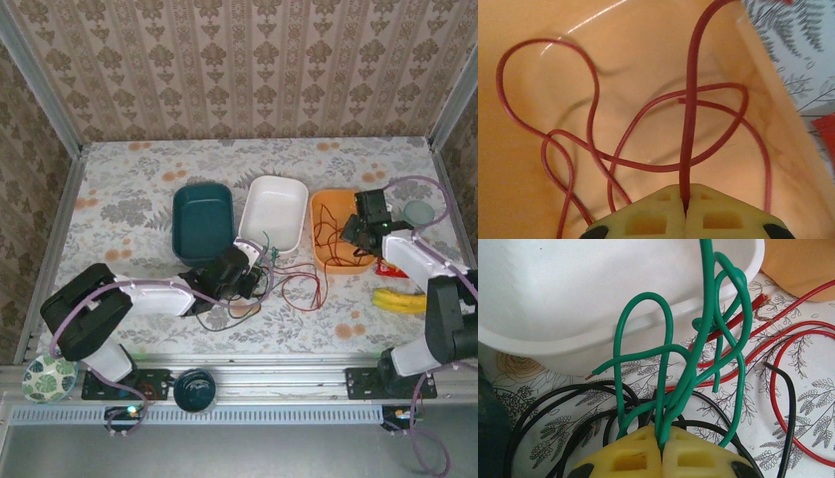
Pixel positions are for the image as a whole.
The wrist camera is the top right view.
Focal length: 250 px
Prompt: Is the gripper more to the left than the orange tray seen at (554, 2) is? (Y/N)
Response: N

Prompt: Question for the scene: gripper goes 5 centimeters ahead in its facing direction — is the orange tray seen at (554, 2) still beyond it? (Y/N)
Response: Y

